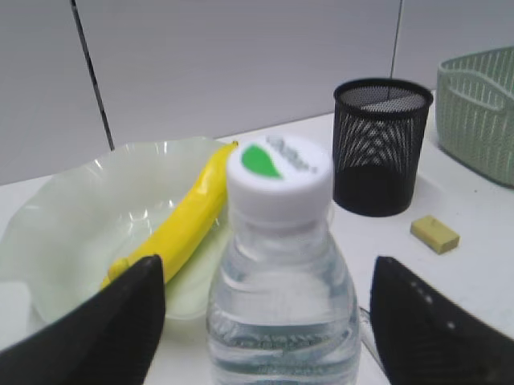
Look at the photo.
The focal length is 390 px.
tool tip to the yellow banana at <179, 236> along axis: 15.6 cm
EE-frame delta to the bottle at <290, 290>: right 0.8 cm, then down 0.3 cm, then back 0.0 cm
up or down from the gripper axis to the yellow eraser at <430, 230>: down
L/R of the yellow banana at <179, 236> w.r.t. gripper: left
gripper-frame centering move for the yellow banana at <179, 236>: left 6.1 cm, then down 7.3 cm
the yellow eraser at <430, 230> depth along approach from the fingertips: 18.4 cm
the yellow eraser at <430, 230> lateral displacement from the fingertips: right 13.7 cm
